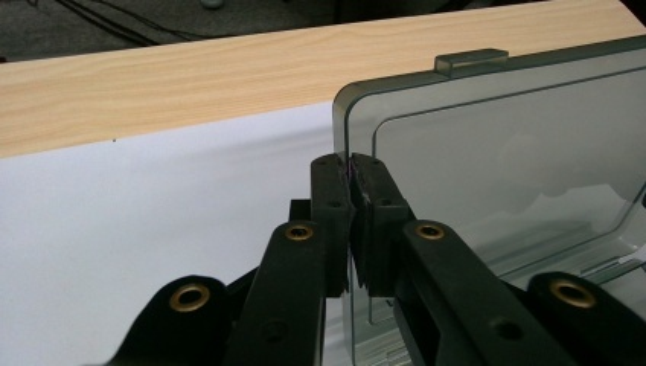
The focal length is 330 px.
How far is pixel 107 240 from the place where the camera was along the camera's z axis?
19.6 cm

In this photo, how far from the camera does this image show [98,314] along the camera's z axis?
0.18m

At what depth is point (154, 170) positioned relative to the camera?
0.718ft

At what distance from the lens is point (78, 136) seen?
0.24 m

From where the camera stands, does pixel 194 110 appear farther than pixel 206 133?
Yes

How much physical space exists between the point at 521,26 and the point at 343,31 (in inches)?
8.43

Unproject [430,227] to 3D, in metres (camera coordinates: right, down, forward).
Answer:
(0.025, 0.010, 0.076)

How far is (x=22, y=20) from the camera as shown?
100.7cm

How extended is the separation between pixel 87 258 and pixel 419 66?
0.31m

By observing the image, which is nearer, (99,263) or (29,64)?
(99,263)

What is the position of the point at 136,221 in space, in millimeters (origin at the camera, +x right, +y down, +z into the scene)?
(-115, 24, 203)

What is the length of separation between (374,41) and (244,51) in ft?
0.42

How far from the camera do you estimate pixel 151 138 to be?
0.23 metres

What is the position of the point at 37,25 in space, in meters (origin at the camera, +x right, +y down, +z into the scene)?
(-0.879, -0.486, 1.011)

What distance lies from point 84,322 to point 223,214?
9.3cm

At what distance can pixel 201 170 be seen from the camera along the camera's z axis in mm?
224

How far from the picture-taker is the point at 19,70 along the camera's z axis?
10.07 inches

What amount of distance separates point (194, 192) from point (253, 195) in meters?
0.04

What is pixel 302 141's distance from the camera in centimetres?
24.5

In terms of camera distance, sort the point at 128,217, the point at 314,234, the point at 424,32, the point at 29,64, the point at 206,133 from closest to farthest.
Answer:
1. the point at 314,234
2. the point at 128,217
3. the point at 206,133
4. the point at 29,64
5. the point at 424,32

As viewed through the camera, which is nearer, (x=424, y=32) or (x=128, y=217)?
(x=128, y=217)

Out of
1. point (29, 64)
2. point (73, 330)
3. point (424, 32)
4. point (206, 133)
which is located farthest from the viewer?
point (424, 32)

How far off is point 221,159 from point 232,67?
0.337ft
